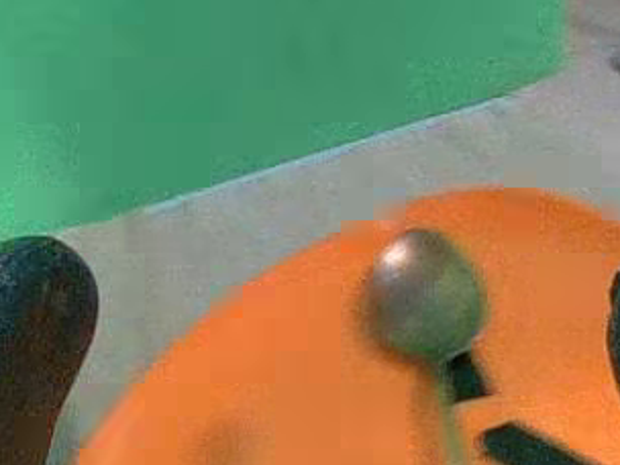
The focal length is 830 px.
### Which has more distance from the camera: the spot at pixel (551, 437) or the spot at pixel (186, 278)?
the spot at pixel (186, 278)

